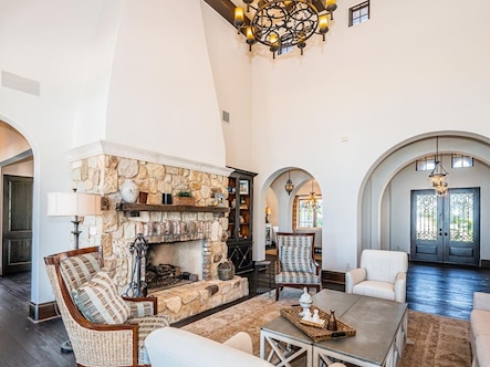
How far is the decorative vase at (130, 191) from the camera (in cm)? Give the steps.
Edge pixels: (129, 178), (129, 203)
Actual span: about 32.2 cm
Span in pixels = 203 - 178 = 25 px
Focal length: about 290 px
Distance from the camera = focal length * actual span / span in pixels = 290 * 32.2 / 25 = 373.5 cm
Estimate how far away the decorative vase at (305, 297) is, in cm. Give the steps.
Edge pixels: (304, 287), (308, 308)
Actual span: about 19.5 cm
Span in pixels = sqrt((308 - 304)^2 + (308 - 287)^2) = 21 px
Distance from the camera = focal length * actual span / span in pixels = 290 * 19.5 / 21 = 269.3 cm
